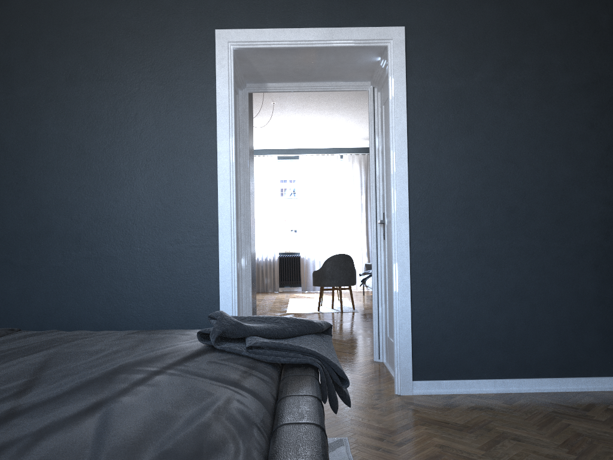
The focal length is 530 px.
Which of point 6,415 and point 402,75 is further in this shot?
point 402,75

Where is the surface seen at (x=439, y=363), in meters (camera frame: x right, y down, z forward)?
(0.83, 0.78, 3.29)

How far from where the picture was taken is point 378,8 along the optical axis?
332 cm

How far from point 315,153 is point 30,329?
8272mm

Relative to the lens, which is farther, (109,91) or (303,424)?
(109,91)

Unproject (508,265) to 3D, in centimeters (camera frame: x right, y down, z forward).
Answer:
(126, 17, 331)

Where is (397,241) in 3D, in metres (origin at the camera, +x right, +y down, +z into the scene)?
(0.56, 0.02, 3.28)

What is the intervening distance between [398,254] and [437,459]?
4.27 feet

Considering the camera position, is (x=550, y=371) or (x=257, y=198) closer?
(x=550, y=371)

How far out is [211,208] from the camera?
3.30m

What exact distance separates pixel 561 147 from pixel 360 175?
755 centimetres

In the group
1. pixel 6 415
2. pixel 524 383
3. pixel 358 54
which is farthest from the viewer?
pixel 358 54

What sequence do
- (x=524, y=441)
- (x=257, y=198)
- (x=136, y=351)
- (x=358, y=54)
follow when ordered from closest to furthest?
(x=136, y=351), (x=524, y=441), (x=358, y=54), (x=257, y=198)

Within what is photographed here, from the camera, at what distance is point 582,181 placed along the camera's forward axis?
3.32 metres

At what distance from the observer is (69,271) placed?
3284mm

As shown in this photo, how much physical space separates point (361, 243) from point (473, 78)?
24.7 ft

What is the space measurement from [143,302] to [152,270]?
0.68ft

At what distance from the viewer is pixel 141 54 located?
3.31 metres

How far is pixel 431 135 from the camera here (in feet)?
10.9

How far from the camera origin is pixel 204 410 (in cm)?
109

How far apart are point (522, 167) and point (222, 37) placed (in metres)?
2.03

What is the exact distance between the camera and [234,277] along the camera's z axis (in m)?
3.29

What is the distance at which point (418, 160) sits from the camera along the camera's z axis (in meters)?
3.31
